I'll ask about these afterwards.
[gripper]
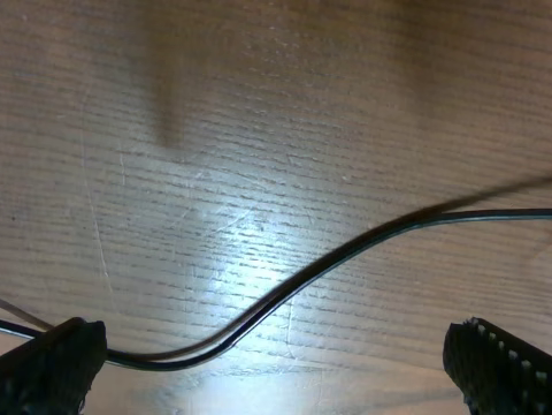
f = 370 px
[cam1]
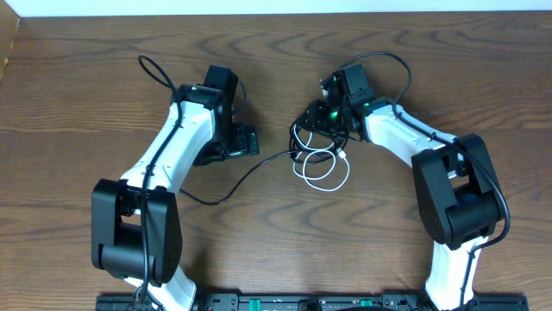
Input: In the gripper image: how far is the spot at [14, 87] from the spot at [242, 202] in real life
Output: 9.2 cm.
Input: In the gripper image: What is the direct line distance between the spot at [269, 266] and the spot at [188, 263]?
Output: 3.6 cm.
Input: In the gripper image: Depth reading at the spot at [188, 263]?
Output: 16.8 cm.
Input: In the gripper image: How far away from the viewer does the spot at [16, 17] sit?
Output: 12.3 cm.
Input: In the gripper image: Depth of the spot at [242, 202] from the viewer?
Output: 15.6 cm.
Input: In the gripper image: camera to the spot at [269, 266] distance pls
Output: 17.1 cm.
